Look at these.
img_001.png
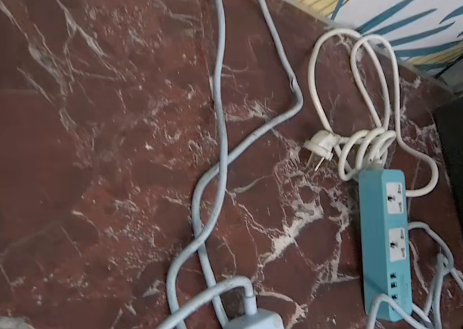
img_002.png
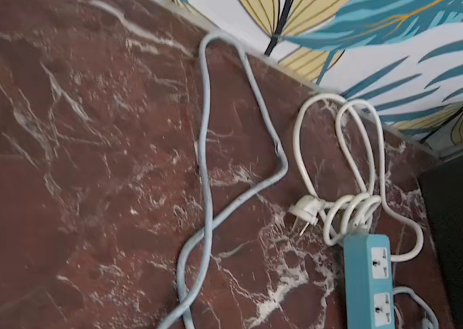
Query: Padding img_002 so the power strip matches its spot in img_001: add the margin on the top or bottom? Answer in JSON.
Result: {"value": "bottom"}
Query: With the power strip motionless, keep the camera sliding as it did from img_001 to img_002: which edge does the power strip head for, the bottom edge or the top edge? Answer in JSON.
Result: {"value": "the bottom edge"}
